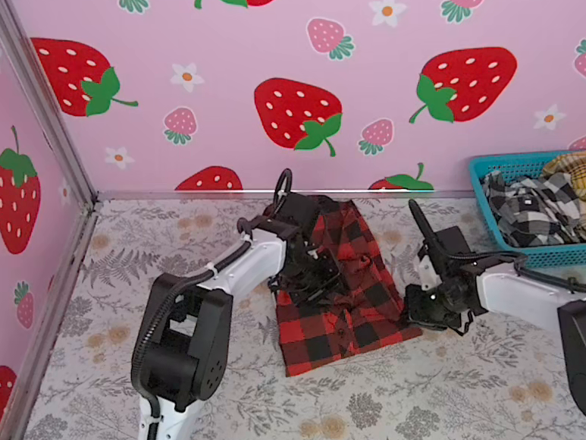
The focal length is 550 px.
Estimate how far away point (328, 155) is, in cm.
119.5
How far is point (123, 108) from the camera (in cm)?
109.6
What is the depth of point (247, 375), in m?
0.96
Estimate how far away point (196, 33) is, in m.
0.97
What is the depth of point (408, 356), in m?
0.99
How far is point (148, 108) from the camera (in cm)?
110.5
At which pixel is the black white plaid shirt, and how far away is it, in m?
(543, 210), 1.077 m
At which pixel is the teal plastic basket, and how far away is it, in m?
(581, 206), 1.104 m
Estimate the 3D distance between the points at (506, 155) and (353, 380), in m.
0.58
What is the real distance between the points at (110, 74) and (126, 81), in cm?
3.0
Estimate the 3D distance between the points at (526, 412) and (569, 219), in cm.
39.8
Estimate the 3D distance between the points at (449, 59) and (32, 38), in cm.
75.8
